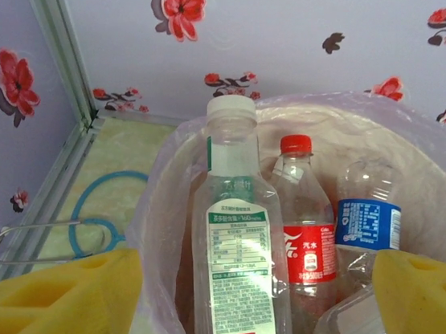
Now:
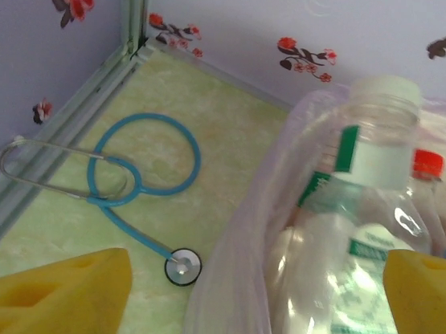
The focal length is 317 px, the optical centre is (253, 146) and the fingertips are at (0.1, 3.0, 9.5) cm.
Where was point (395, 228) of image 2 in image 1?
[249, 197]
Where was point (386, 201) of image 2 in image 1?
[238, 181]
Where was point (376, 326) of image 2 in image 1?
[246, 266]
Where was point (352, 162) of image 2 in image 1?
[211, 162]
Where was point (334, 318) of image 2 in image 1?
[214, 269]
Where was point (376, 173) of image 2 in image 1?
[227, 165]
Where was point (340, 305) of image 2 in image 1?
[215, 259]
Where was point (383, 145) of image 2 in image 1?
[229, 145]
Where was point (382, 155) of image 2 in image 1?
[229, 152]
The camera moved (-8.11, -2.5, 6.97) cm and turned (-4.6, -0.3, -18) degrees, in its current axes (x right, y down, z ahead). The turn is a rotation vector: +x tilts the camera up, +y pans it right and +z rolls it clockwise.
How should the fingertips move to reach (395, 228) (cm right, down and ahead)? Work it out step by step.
Match in image 1: (249, 197)
Lens distortion: small
With the camera's turn undone = (249, 197) rotated by (4.6, 0.3, 18) degrees = (239, 168)
Parallax in x = 239 - 395 = -156 px
Pixels from centre = 239 - 253 = -14 px
Depth = (focal length * move right - pixels from centre * move ahead) / parallax = (317 * (-8.11) - (-14) * 6.97) / (-156) = (-2570.87 - (-97.58)) / (-156) = -2473.29 / (-156) = 15.9 cm
Right of the camera = (x - centre x) * depth / focal length = (395 - 253) * 15.9 / 317 = 7.1 cm
Down from the camera = (y - centre y) * depth / focal length = (228 - 146) * 15.9 / 317 = 4.1 cm
From the fingertips = (right, down, depth) - fingertips = (7.1, 4.1, 15.9) - (0.1, 3.0, 9.5) = (7.0, 1.1, 6.4) cm
If I closed now, would that point be between the fingertips? no
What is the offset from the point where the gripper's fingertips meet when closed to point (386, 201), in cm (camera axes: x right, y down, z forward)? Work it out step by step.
Match in image 1: (238, 181)
Lens distortion: small
With the camera's turn undone = (238, 181) rotated by (4.6, 0.3, 18) degrees = (234, 150)
Parallax in x = 234 - 386 = -152 px
Pixels from centre = 234 - 253 = -19 px
Depth = (focal length * move right - pixels from centre * move ahead) / parallax = (317 * (-8.11) - (-19) * 6.97) / (-152) = (-2570.87 - (-132.43)) / (-152) = -2438.44 / (-152) = 16.0 cm
Right of the camera = (x - centre x) * depth / focal length = (386 - 253) * 16.0 / 317 = 6.7 cm
Down from the camera = (y - centre y) * depth / focal length = (201 - 146) * 16.0 / 317 = 2.8 cm
From the fingertips = (right, down, depth) - fingertips = (6.7, 2.8, 16.0) - (0.1, 3.0, 9.5) = (6.6, -0.2, 6.5) cm
If I closed now, would that point be between the fingertips? no
